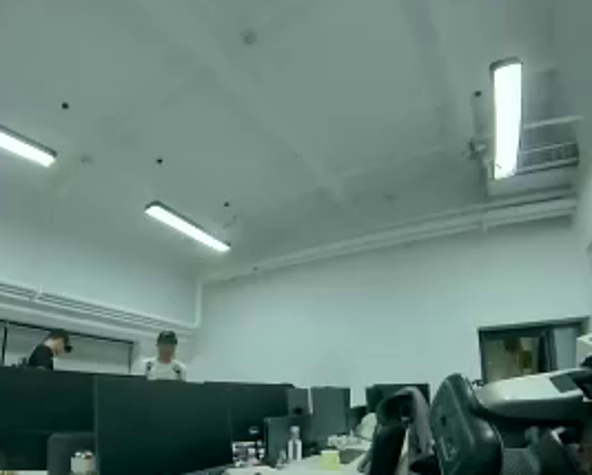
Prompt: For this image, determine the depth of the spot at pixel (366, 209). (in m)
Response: 4.385

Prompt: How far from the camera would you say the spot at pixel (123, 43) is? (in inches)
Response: 90.2

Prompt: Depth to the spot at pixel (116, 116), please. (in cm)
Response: 285.1

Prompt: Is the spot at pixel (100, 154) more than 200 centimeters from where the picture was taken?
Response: yes

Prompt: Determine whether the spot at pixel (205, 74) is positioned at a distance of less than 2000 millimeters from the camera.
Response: no

